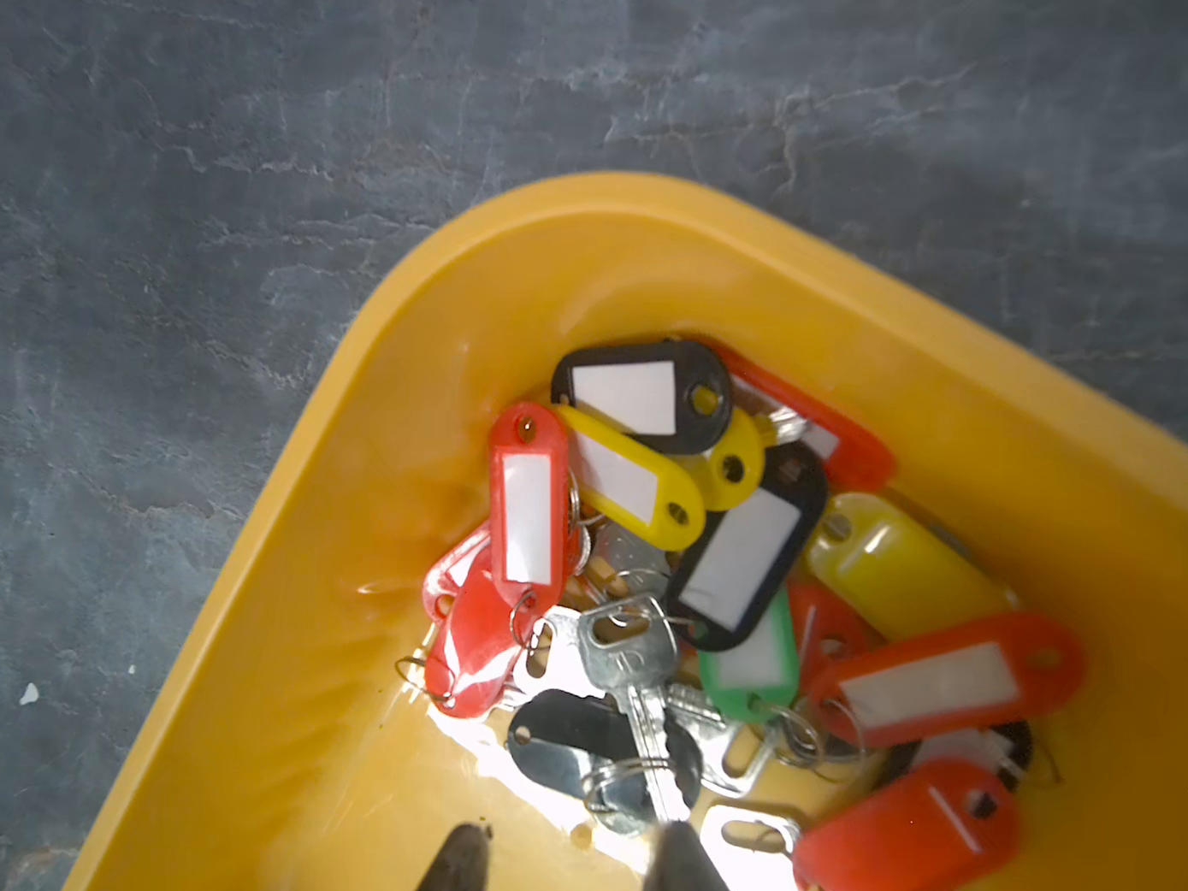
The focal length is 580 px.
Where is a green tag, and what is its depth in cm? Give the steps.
Location: (751, 671)
Edges: (714, 703), (793, 639)
Apparent size = sqrt((793 - 714)**2 + (703 - 639)**2) = 102 px
True size ~ 2.3 cm
Distance from the camera = focal length * true size / apparent size = 580 * 2.3 / 102 = 13.1 cm
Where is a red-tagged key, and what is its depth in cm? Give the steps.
Location: (990, 671)
Edges: (936, 633), (960, 729)
Apparent size = sqrt((960 - 936)**2 + (729 - 633)**2) = 99 px
True size ~ 1.9 cm
Distance from the camera = focal length * true size / apparent size = 580 * 1.9 / 99 = 11.1 cm
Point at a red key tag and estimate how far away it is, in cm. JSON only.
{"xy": [933, 831], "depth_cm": 12.1}
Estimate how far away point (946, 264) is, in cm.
13.0
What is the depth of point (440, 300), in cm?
10.1
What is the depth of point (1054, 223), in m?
0.124
